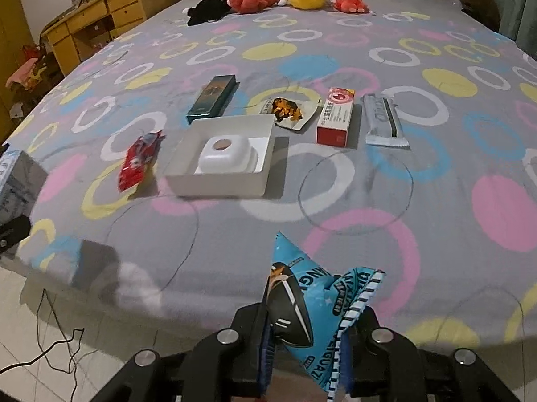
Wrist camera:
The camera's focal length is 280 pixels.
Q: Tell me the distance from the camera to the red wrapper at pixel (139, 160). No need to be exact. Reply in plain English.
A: Along the camera's viewing axis, the red wrapper at pixel (139, 160) is 25 cm out.
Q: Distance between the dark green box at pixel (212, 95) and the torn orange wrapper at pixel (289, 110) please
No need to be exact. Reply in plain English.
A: The 3D distance between the dark green box at pixel (212, 95) and the torn orange wrapper at pixel (289, 110) comes to 12 cm.
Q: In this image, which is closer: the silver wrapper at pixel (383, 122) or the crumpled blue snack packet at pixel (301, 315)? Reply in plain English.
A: Of the silver wrapper at pixel (383, 122) and the crumpled blue snack packet at pixel (301, 315), nearest the camera position is the crumpled blue snack packet.
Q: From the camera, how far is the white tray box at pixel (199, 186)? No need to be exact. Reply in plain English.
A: The camera sees the white tray box at pixel (199, 186) at a depth of 24 cm.
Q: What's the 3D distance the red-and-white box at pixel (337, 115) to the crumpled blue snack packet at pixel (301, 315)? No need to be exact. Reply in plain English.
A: Between the red-and-white box at pixel (337, 115) and the crumpled blue snack packet at pixel (301, 315), the distance is 25 cm.
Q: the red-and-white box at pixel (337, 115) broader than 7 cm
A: no
